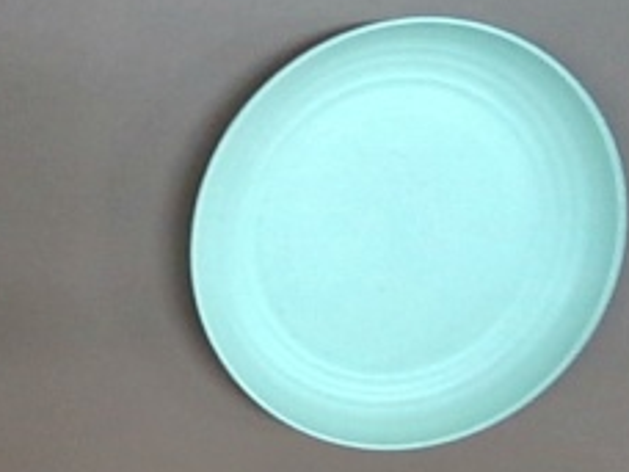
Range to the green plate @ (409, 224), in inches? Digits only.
22.1

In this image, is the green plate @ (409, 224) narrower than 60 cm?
yes

